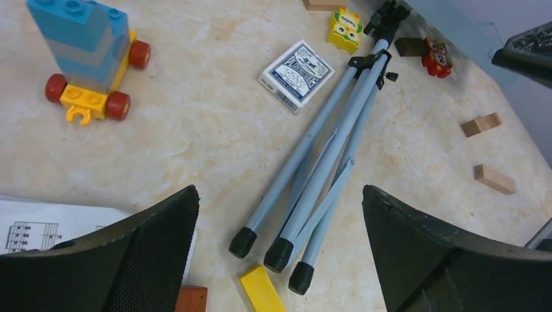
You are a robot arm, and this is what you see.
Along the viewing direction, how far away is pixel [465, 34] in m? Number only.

0.419

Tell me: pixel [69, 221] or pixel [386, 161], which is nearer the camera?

pixel [69, 221]

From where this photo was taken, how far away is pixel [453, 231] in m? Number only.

0.087

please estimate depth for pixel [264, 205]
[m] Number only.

0.285

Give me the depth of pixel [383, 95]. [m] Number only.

0.436

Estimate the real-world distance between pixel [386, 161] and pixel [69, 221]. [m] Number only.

0.361

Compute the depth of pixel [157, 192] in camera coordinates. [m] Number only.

0.266

